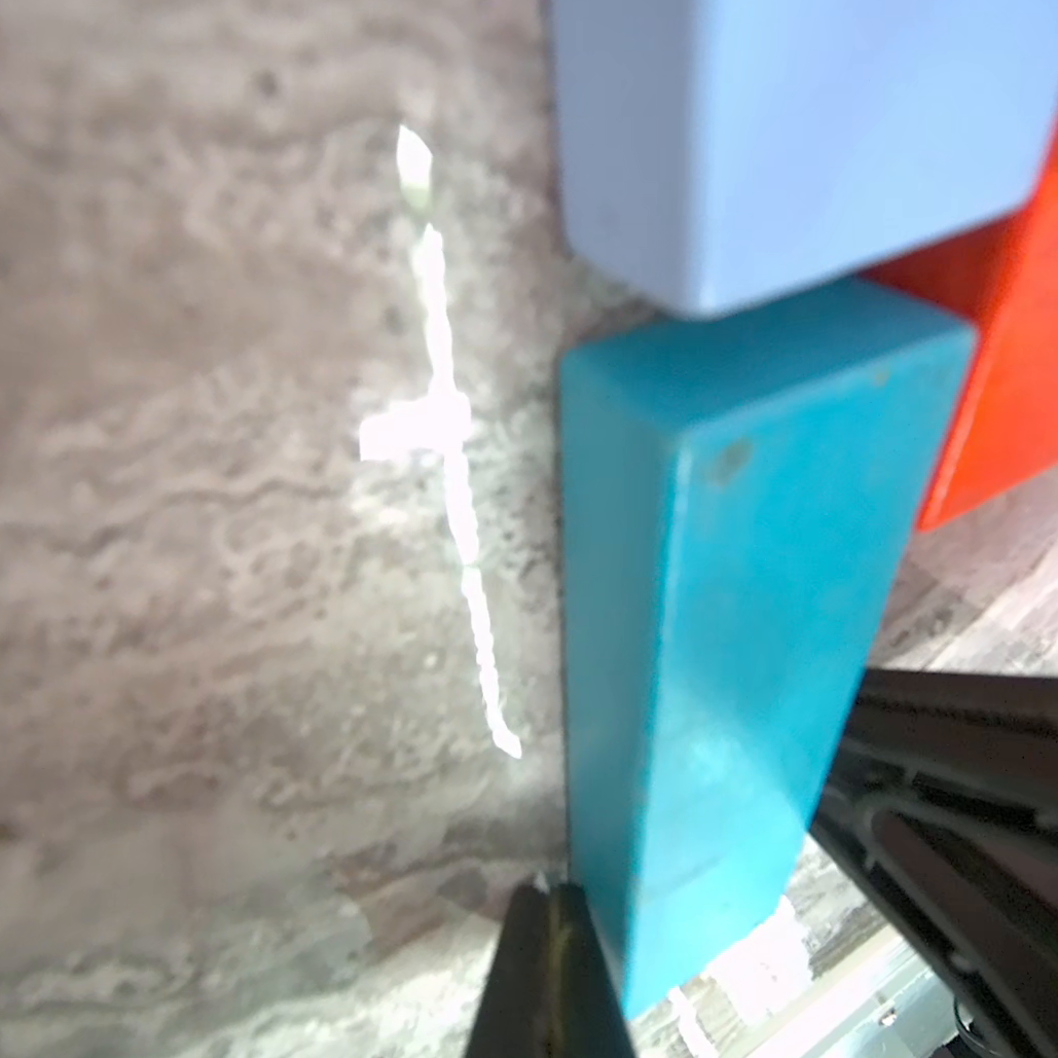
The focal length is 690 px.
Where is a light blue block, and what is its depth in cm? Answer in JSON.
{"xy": [813, 79], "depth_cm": 3.3}
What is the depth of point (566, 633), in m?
0.066
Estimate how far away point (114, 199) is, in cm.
3.5
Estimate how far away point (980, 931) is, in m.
0.088
